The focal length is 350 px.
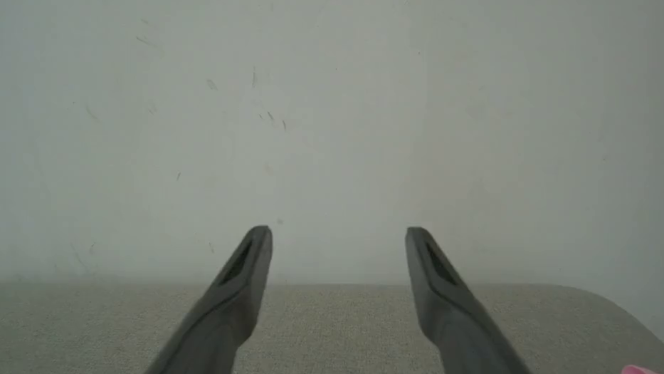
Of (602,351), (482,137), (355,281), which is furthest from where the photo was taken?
(355,281)

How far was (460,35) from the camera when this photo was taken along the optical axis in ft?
1.48

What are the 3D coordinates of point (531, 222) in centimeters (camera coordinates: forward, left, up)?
(50.5, -29.3, -5.2)

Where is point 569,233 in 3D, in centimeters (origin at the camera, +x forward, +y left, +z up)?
(50.2, -34.9, -6.8)

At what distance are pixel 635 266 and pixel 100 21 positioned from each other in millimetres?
849

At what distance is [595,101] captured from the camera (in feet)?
1.49

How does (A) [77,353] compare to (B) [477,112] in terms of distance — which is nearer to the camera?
(A) [77,353]

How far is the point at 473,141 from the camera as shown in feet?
1.60

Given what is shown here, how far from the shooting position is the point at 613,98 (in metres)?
0.45

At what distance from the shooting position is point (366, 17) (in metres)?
0.46

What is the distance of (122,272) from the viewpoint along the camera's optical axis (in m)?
0.63

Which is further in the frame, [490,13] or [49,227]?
[49,227]

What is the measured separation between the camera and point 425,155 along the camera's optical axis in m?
0.50

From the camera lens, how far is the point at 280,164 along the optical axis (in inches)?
21.00

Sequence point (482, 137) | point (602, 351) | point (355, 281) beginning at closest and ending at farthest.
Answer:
point (602, 351), point (482, 137), point (355, 281)

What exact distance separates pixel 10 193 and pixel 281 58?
1.729ft

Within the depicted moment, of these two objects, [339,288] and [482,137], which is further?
[482,137]

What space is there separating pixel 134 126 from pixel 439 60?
45.1cm

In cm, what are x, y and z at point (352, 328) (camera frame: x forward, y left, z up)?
(33.7, -2.0, -13.7)

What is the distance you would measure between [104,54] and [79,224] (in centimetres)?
29.3

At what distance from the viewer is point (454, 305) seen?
0.243 ft

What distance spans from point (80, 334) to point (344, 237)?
0.35 m

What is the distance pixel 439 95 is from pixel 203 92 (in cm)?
33.1
